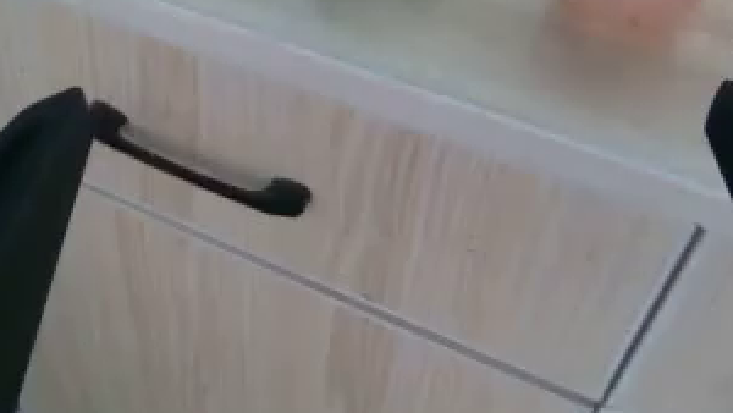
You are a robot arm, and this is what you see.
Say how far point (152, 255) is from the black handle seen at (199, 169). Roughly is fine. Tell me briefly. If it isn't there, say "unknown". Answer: The black handle seen at (199, 169) lies at a distance from point (152, 255) of about 116 millimetres.
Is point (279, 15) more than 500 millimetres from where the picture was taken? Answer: no
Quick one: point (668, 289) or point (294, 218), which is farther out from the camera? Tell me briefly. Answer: Measured from the camera, the farther of point (294, 218) and point (668, 289) is point (294, 218).
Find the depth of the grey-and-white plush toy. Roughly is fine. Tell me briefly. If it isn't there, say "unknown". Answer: unknown
